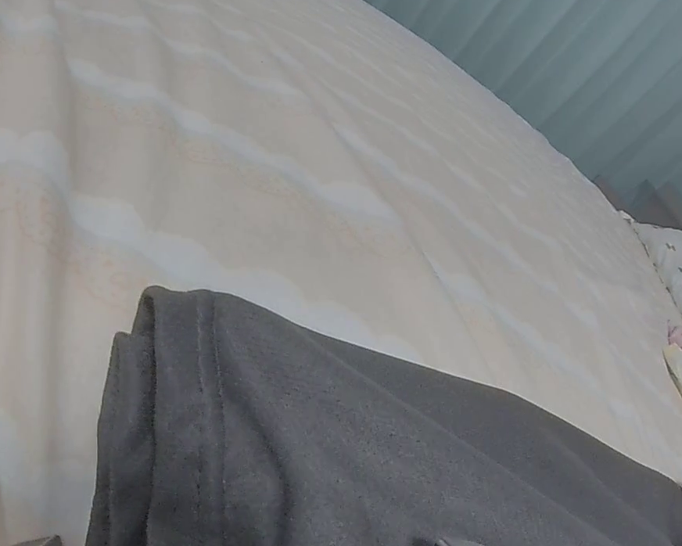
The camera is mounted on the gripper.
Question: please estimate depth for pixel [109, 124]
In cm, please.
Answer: Approximately 13.2 cm

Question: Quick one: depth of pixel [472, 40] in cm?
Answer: Approximately 133.5 cm

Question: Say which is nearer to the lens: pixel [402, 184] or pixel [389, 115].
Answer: Pixel [402, 184]

